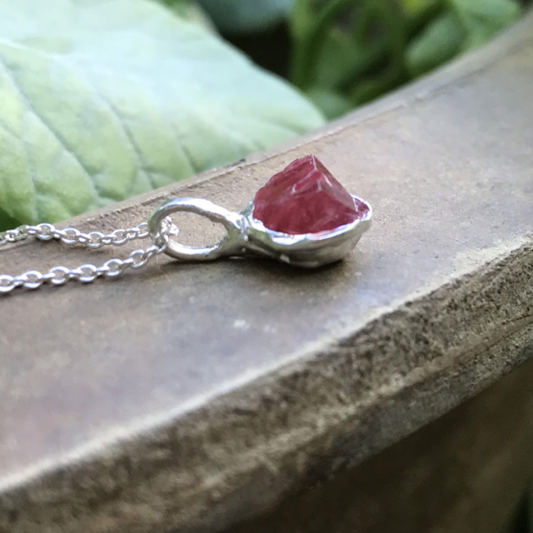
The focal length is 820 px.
depth of the silver bezel setting seen at (259, 235) ... 5.9 centimeters
sensor-to-pendant distance ... 5.9 centimeters
measured depth of the raw red gemstone ... 5.8 centimeters
est. length of the pendant ... 1.6 centimeters
